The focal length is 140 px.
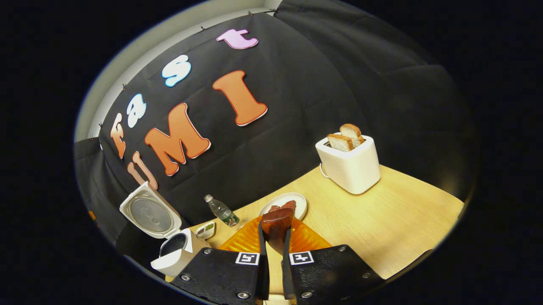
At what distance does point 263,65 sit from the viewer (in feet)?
1.747

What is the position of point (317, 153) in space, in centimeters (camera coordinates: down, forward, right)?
(-1.3, 68.4, 22.5)

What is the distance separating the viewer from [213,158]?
24.55 inches

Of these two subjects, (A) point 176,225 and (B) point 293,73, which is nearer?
(A) point 176,225

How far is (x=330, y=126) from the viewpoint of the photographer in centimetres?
65.3

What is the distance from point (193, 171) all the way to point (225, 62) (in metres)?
0.666

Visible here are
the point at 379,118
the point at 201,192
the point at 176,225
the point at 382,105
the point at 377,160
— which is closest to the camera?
the point at 377,160

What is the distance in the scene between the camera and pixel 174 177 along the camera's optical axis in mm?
617

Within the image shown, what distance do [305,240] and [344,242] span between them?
0.850ft

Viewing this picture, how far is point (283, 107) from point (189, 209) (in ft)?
2.869

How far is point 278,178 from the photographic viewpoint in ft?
2.273

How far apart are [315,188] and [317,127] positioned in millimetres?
342

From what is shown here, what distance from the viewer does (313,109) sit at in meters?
0.621

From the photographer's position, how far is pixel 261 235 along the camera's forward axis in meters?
0.089

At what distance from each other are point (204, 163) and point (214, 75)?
506mm

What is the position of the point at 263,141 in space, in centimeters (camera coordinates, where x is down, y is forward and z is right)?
(-7.5, 63.6, -4.8)

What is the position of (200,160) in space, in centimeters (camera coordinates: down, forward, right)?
(2.8, 61.5, -37.1)

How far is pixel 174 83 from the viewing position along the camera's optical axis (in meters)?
0.480

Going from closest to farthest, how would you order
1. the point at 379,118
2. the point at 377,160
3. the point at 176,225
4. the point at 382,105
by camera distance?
the point at 377,160 → the point at 176,225 → the point at 382,105 → the point at 379,118

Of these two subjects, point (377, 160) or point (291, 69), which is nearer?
point (377, 160)

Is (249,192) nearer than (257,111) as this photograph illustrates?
No

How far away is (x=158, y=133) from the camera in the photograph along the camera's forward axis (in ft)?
1.743

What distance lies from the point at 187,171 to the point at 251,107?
503mm
